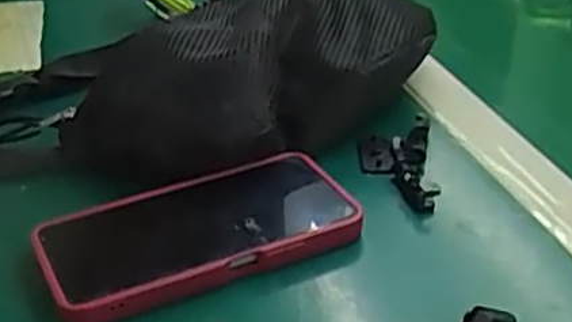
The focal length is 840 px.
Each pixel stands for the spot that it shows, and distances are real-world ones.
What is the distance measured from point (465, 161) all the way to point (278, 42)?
13.5 centimetres

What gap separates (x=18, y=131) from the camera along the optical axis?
530 millimetres

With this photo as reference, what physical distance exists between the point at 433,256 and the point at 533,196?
73mm

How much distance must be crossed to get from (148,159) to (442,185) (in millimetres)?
175

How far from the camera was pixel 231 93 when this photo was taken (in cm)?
49.5

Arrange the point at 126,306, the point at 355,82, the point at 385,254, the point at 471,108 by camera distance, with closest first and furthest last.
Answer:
the point at 126,306 → the point at 385,254 → the point at 355,82 → the point at 471,108

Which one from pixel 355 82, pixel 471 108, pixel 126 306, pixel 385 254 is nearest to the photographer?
pixel 126 306

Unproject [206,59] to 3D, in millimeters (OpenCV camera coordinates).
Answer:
(-48, -61, 503)

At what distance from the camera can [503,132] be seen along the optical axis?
552 millimetres

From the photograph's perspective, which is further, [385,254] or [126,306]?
[385,254]

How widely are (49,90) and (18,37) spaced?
0.130 meters

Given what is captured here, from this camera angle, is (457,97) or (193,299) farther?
(457,97)

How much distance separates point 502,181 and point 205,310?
7.80 inches

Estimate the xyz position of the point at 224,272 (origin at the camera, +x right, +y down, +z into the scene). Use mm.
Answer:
(-31, 56, 423)

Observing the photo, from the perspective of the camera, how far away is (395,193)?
0.492 meters

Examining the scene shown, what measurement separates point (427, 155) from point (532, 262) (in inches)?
4.01

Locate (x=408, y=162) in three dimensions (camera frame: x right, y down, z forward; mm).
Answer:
(75, 1, 516)

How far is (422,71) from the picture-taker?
0.607 m

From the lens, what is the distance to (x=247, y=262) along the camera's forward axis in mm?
428

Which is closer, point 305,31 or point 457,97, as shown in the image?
point 305,31

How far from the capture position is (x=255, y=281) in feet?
1.412

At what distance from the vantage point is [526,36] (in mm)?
864

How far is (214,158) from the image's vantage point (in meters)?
0.476
